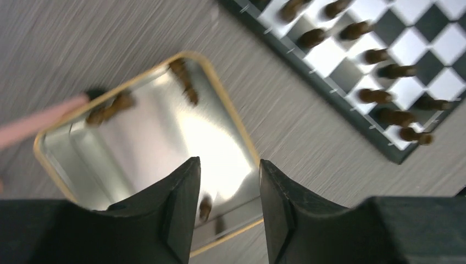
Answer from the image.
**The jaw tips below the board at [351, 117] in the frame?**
yes

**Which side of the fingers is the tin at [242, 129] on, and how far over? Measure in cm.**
right 1.4

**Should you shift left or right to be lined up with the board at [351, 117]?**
right

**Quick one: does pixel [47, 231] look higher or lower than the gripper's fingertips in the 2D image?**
lower

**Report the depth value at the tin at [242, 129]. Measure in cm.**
27.6

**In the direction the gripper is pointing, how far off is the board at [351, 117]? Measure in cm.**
10.2

